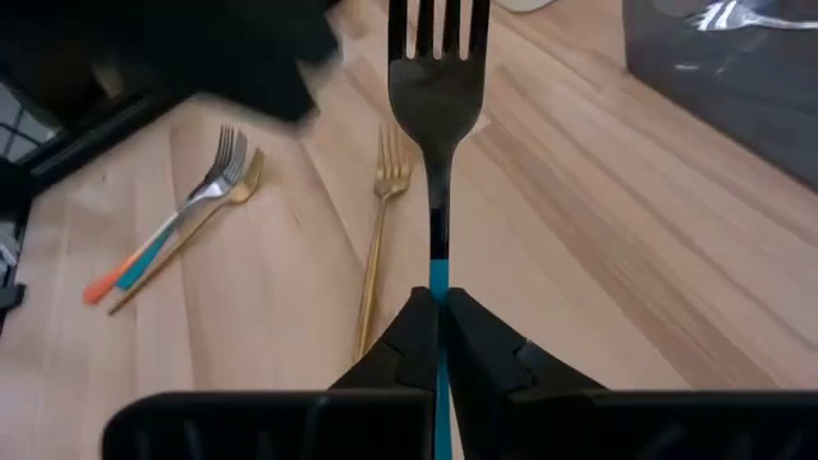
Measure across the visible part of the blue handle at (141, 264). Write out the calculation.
Physical size ≈ 6.2 cm
Edges: (121, 287), (171, 232)
Apparent size = sqrt((171 - 121)^2 + (287 - 232)^2) = 74 px
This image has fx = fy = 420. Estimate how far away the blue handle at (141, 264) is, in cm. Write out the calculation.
Depth = focal length * physical size / apparent size = 420 * 6.2 / 74 = 35.2 cm
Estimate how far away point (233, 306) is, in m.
0.301
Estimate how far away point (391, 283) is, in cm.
26.5
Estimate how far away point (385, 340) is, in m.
0.075
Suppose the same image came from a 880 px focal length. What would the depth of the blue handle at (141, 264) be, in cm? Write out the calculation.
Depth = focal length * physical size / apparent size = 880 * 6.2 / 74 = 73.7 cm
